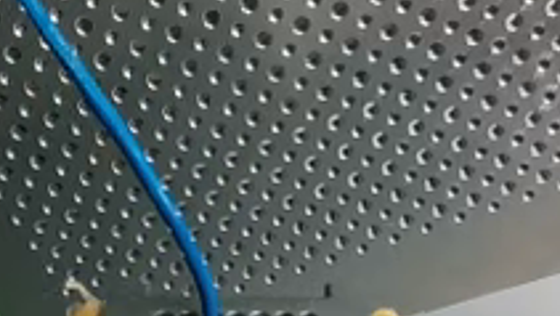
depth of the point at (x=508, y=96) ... 0.442 meters
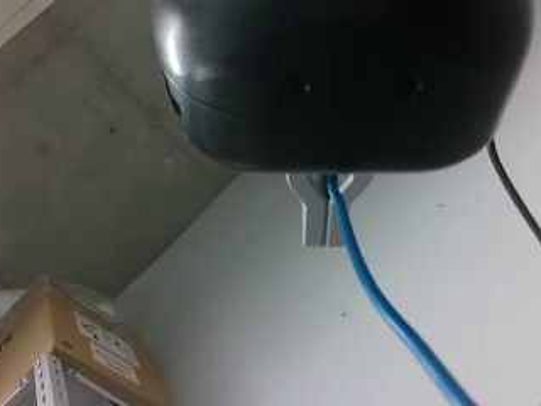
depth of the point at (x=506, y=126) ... 1.453 meters
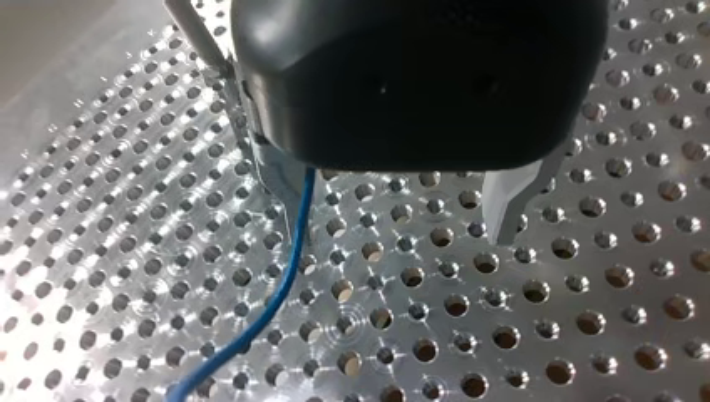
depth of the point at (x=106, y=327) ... 0.220 meters
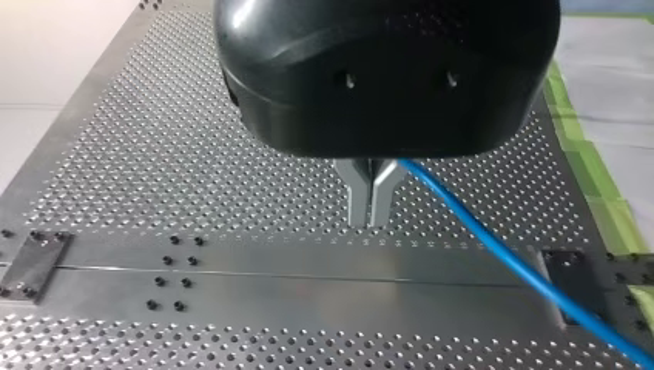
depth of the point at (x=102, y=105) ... 0.772 meters
